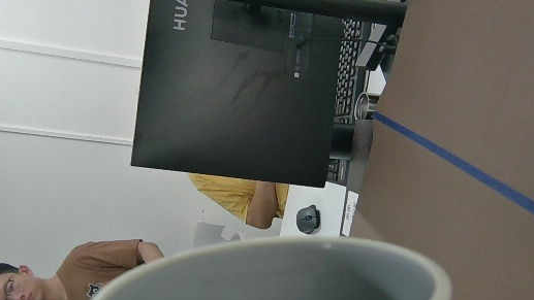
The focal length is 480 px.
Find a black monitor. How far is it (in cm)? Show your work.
Pixel: (240, 80)
Edges: (147, 35), (338, 57)
Size in the image = sqrt((338 - 147)^2 + (57 - 35)^2) = 192 px
True size: about 31.0 cm
Distance = focal length * true size / size in the image = 480 * 31.0 / 192 = 77.5 cm
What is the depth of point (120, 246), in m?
1.99
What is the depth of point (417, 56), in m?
0.60
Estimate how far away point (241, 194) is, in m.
1.71
